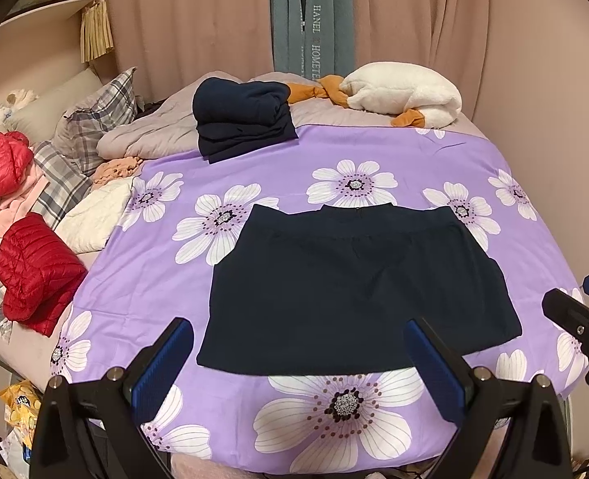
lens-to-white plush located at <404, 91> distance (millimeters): 713
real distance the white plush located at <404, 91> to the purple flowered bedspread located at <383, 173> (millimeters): 365
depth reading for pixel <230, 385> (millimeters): 312
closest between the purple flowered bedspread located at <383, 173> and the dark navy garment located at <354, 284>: dark navy garment
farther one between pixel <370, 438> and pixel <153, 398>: pixel <370, 438>
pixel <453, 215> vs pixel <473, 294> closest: pixel <473, 294>
